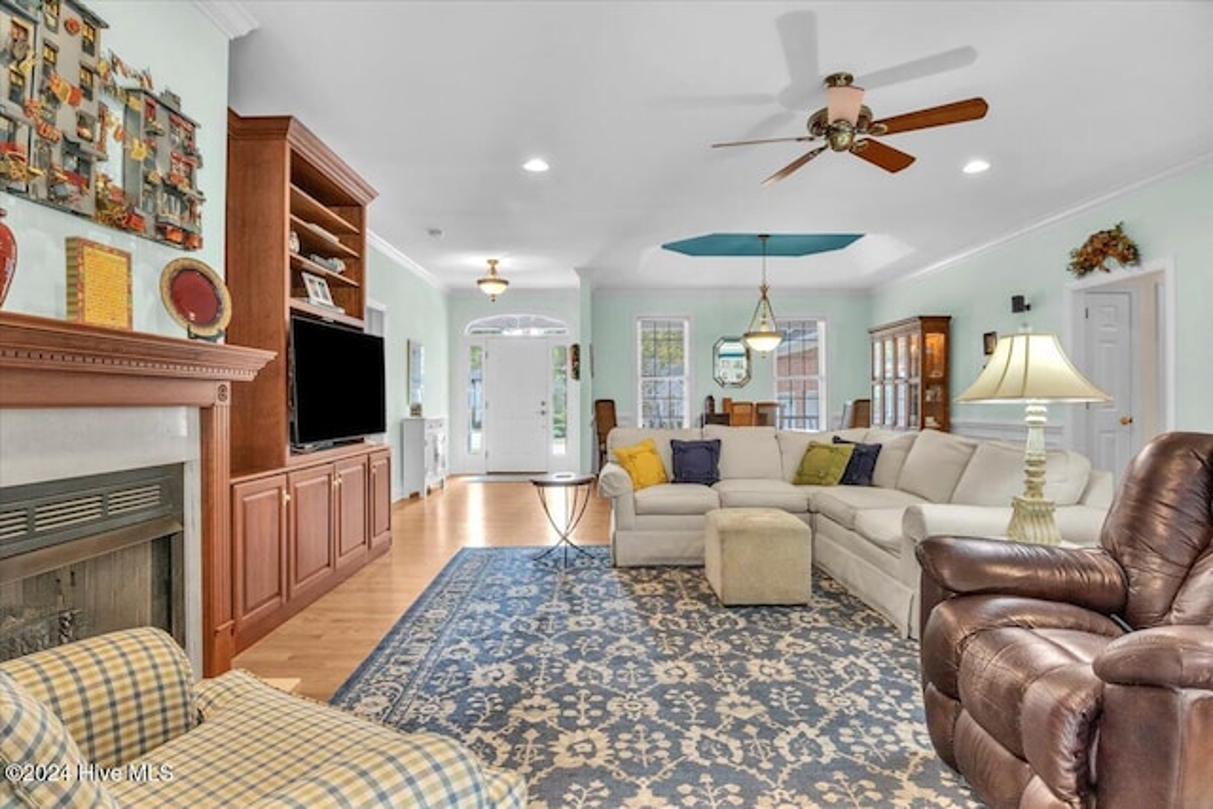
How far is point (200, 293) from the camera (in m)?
2.53
